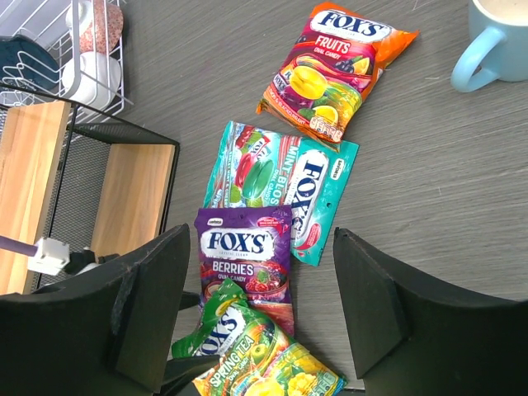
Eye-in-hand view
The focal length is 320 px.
> Would a leftward sideways sweep of the gripper, in the camera's view, be the direction that could clip the light blue cup?
(A) yes
(B) no
B
> Going to the light blue cup and then back again, does the gripper move leftward first, in the camera's view?
(A) yes
(B) no
B
